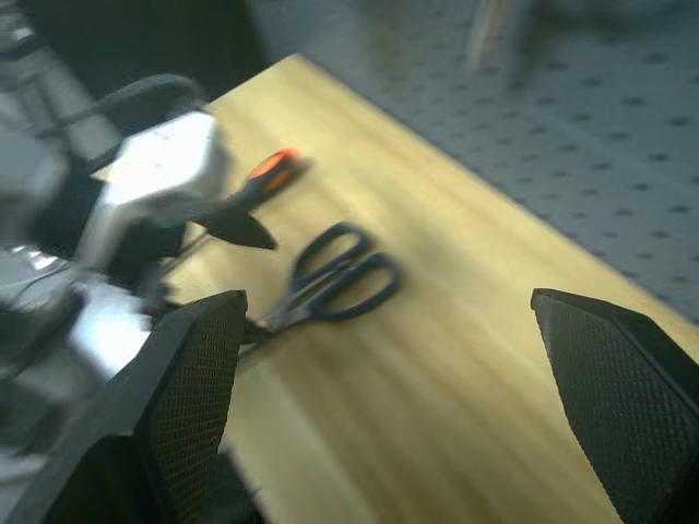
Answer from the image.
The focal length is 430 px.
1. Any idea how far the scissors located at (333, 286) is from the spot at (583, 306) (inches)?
Around 10.4 inches, point to point.
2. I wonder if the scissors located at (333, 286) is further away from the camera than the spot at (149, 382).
yes
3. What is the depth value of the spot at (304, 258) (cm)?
I'd say 36.6 centimetres.
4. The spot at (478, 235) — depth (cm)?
34.6 centimetres.
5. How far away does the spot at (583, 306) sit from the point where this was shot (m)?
0.085 metres from the camera.
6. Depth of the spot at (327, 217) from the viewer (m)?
Around 0.386 metres.
